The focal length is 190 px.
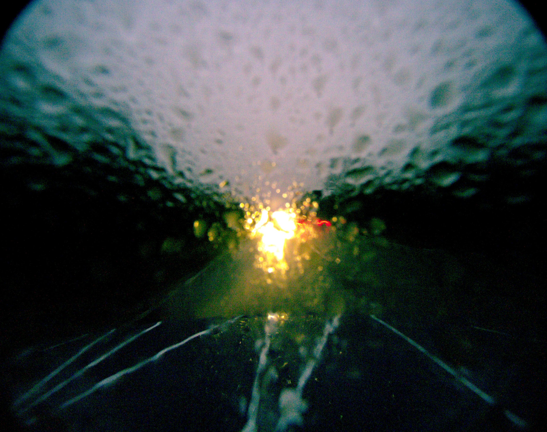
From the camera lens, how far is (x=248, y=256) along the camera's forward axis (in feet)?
26.1

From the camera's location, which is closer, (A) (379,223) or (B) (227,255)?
(B) (227,255)

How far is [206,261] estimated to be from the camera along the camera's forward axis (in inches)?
289

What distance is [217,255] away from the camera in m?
8.66

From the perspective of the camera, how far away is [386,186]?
736 inches

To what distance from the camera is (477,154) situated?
32.7ft

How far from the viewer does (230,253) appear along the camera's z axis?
8.84 metres

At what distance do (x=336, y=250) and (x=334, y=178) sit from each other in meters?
28.6

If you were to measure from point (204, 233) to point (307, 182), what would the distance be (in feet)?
38.9

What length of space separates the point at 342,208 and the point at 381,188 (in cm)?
902

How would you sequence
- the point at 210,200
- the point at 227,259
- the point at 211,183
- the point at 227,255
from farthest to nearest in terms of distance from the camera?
the point at 211,183, the point at 210,200, the point at 227,255, the point at 227,259

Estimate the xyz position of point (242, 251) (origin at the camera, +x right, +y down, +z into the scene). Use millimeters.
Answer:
(-1529, 1603, 9198)

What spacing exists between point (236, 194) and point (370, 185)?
18560 millimetres

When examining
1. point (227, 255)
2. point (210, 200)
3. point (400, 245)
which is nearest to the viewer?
point (227, 255)

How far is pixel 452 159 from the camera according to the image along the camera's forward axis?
11.1 metres

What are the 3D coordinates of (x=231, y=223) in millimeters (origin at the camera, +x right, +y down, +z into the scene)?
(-6794, 829, 30103)

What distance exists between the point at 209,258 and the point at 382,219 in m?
14.9

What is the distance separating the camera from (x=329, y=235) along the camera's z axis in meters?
15.1

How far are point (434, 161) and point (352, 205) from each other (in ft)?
39.5

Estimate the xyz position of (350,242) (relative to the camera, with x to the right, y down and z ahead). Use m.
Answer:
(4.41, 1.40, 11.21)

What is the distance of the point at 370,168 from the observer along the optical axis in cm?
3228

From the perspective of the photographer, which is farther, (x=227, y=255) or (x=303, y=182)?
(x=303, y=182)

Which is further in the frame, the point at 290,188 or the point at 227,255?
the point at 290,188
